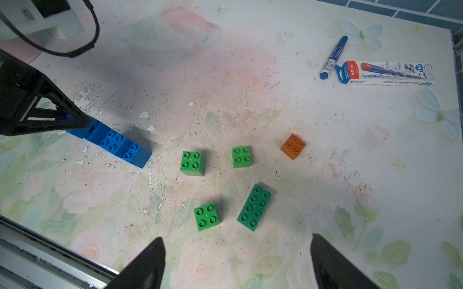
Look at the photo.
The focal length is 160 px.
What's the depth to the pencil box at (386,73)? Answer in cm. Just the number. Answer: 34.6
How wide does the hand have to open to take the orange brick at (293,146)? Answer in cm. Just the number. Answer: 3.1
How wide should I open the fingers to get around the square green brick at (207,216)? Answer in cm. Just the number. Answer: 3.2
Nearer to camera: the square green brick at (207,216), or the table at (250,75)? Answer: square green brick
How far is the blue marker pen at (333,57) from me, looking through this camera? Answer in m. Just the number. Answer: 0.353
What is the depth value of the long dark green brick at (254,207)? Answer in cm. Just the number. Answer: 26.3
